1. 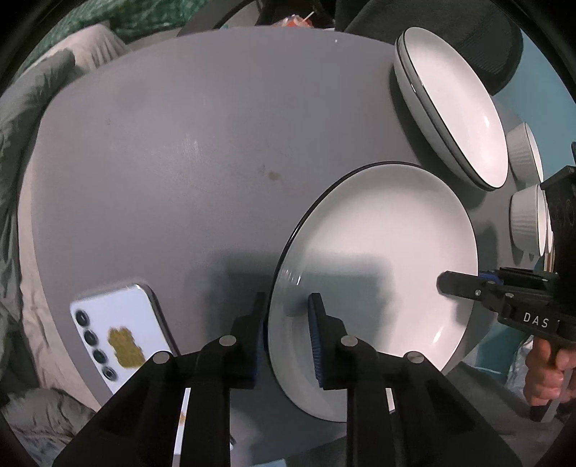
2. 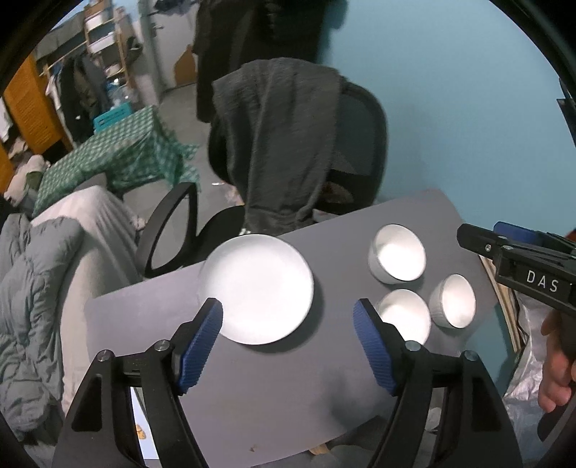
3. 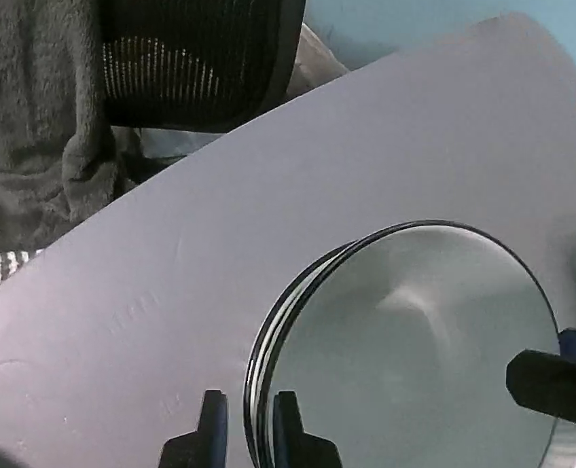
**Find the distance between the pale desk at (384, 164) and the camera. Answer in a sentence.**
The camera sees the pale desk at (384, 164) at a depth of 20.6 centimetres.

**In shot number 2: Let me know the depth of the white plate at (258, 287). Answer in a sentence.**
Relative to the camera, the white plate at (258, 287) sits at a depth of 34.6 centimetres.

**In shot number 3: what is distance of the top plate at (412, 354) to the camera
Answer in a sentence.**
The distance from the camera to the top plate at (412, 354) is 14.0 centimetres.

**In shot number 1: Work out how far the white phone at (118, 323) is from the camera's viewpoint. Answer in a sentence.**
The estimated depth of the white phone at (118, 323) from the camera is 9.9 centimetres.

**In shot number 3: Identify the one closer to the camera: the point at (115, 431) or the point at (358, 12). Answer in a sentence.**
For the point at (115, 431) versus the point at (358, 12), closer to the camera is the point at (115, 431).

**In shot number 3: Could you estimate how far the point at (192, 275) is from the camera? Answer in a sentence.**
Along the camera's viewing axis, the point at (192, 275) is 17.3 centimetres out.

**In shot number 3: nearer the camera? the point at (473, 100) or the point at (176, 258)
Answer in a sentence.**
Measured from the camera, the closer of the point at (473, 100) and the point at (176, 258) is the point at (176, 258).

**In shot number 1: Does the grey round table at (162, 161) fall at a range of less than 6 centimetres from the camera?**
No.

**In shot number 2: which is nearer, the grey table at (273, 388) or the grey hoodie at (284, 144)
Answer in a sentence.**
Between the grey table at (273, 388) and the grey hoodie at (284, 144), the one that comes first in depth is the grey table.

